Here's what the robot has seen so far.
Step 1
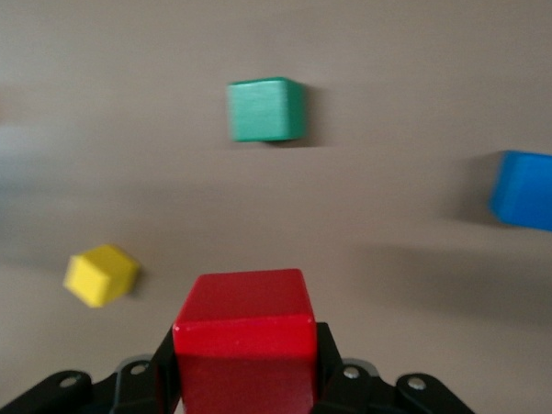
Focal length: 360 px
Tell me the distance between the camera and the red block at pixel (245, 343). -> approximately 12.5 cm
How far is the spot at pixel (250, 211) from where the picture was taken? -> approximately 37.0 cm
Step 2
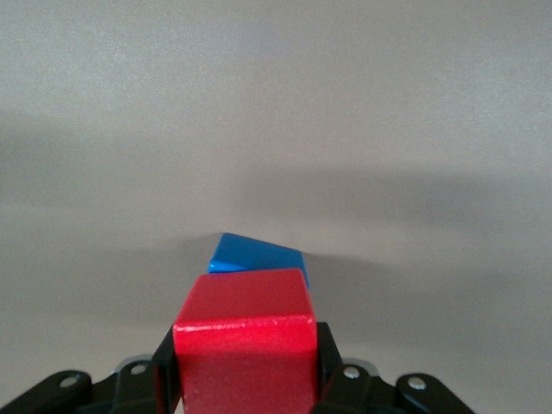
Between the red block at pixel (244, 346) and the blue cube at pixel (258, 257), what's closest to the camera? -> the red block
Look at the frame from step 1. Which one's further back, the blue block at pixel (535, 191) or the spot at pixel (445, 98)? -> the spot at pixel (445, 98)
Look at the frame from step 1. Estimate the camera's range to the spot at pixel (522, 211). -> approximately 24.0 cm
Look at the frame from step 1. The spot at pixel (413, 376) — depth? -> approximately 10.6 cm
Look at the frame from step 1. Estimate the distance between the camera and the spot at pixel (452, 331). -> approximately 31.9 cm
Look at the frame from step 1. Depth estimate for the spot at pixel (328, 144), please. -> approximately 32.8 cm
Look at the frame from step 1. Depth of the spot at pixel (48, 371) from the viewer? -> approximately 55.6 cm
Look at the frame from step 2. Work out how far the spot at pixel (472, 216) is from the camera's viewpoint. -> approximately 21.2 cm
